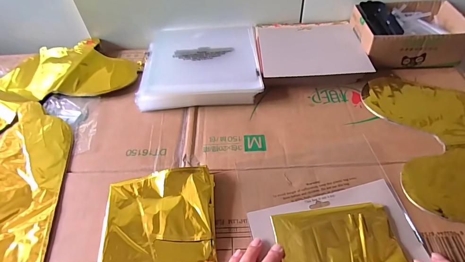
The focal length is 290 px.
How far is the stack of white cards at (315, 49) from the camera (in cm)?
58.1
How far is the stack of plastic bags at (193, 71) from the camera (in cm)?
58.1
